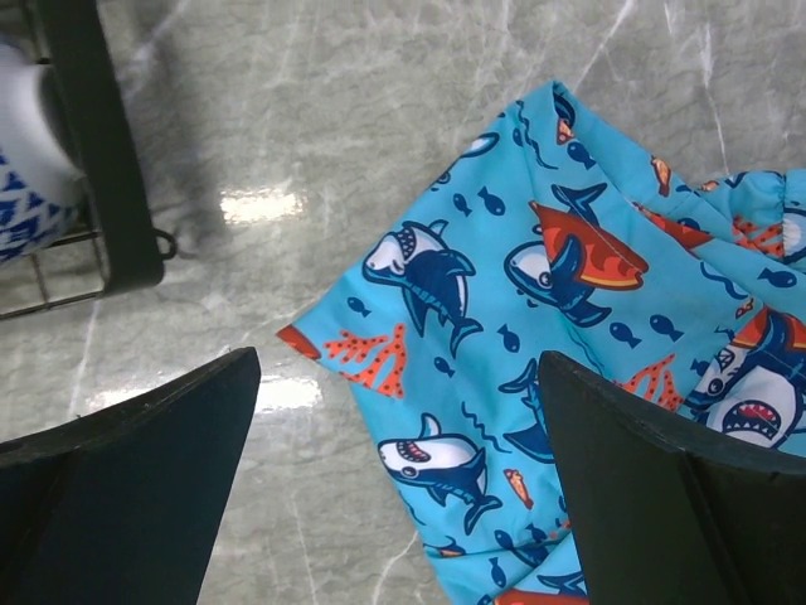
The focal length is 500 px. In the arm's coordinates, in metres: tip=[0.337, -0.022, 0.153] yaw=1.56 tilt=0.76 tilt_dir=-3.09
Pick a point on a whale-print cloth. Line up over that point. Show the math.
Whale-print cloth: at (558, 238)
Going straight down, the gripper lands at: (416, 311)
Offset right in the picture ≈ 0.071 m
Offset up in the picture ≈ 0.037 m
Picture right, in the arm's axes = (cos(yaw), sin(yaw)) = (cos(1.56), sin(1.56)) = (0.011, 1.000)
Picture up, in the arm's axes = (-sin(yaw), cos(yaw)) = (-1.000, 0.011)
Move = offset right × picture right + offset up × picture up = 0.071 × (0.011, 1.000) + 0.037 × (-1.000, 0.011) = (-0.036, 0.071) m
Target = tip + move = (0.337, -0.022) + (-0.036, 0.071) = (0.301, 0.049) m
Distance to move = √((-0.036)² + 0.071²) = 0.080 m
Lined up before moving (within 0.02 m)? 0.080 ≥ 0.02, so no
